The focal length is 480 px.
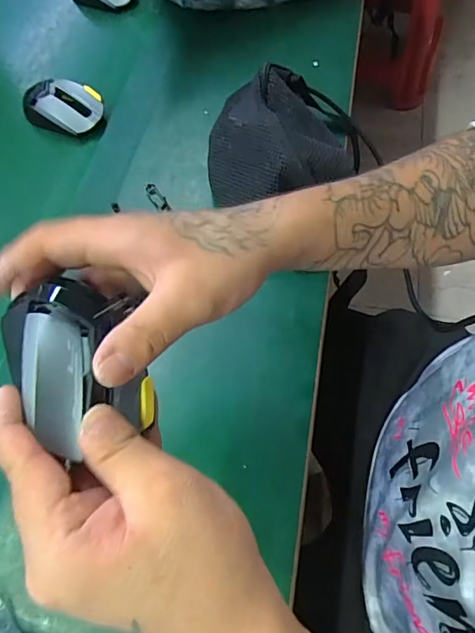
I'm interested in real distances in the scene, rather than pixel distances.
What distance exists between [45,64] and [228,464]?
0.58 meters

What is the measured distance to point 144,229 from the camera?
0.815 feet

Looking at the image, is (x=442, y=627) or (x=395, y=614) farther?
(x=395, y=614)

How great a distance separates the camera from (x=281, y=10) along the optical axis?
2.261ft

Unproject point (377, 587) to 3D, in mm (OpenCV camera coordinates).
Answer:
(117, 227, 401)

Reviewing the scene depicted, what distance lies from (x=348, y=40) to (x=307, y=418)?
25.78 inches

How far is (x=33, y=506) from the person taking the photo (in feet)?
0.62

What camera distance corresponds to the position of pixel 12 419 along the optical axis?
215 millimetres

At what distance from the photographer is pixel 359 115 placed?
4.770 feet

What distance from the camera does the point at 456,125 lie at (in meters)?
1.64

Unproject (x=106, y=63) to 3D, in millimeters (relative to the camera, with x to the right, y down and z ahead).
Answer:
(-180, -349, 660)

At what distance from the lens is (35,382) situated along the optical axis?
225 mm

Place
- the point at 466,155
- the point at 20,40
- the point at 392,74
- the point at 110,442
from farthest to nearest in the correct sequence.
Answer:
the point at 392,74 > the point at 20,40 > the point at 466,155 > the point at 110,442

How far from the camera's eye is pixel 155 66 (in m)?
0.65

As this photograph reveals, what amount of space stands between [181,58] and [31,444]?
618mm

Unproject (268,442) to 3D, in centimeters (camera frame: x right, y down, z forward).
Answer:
(2.8, 11.2, 42.5)

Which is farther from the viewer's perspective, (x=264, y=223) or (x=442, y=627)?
(x=442, y=627)

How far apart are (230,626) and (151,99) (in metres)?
0.60

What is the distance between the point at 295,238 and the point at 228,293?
0.184 ft

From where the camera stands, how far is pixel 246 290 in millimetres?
257

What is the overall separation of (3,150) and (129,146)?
0.727ft

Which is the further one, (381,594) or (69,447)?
(381,594)

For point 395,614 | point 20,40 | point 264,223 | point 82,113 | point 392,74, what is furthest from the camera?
point 392,74
